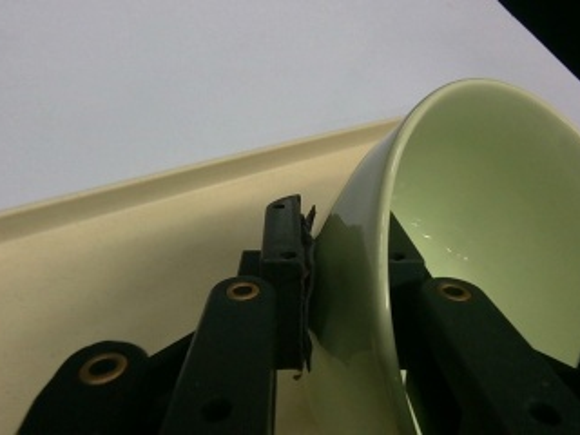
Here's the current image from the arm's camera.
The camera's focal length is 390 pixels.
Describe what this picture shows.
A black robot gripper pinches the rim of a tilted pale green bowl above a cream-colored tray on a light surface.

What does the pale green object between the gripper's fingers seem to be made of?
Glazed ceramic

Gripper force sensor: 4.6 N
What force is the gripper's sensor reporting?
The gripper's force sensor reports 4.6 N.

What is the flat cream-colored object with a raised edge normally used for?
Holding or carrying items

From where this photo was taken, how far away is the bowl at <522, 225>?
Approx. 173 mm

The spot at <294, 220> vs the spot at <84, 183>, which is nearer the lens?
The spot at <294, 220>

